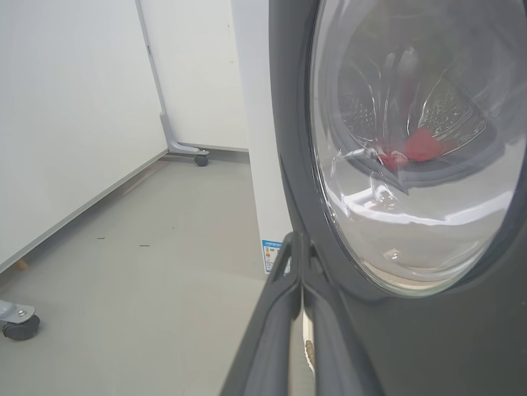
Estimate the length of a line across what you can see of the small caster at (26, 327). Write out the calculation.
Physical size ≈ 7.0 cm
Endpoints: (4, 335), (39, 324)
Size in the image = sqrt((39 - 4)^2 + (335 - 324)^2) = 37 px
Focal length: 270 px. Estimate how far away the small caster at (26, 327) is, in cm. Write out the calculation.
Depth = focal length * physical size / size in the image = 270 * 7.0 / 37 = 51.1 cm
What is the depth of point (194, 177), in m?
1.081
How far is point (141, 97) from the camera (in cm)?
106.4
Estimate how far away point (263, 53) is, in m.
0.368
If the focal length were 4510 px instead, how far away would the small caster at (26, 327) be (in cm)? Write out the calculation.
Depth = focal length * physical size / size in the image = 4510 * 7.0 / 37 = 853.2 cm
